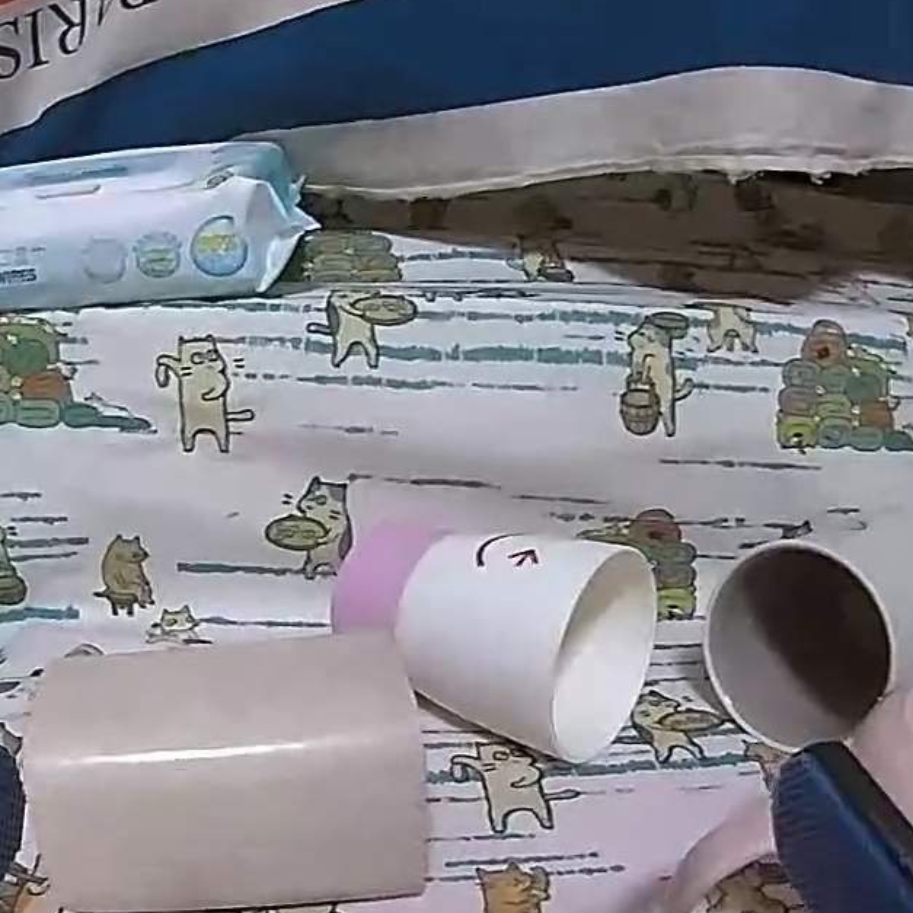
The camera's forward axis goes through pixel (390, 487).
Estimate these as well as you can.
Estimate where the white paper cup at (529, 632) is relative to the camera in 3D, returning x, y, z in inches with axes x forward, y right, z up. (11.2, 1.7, -1.9)
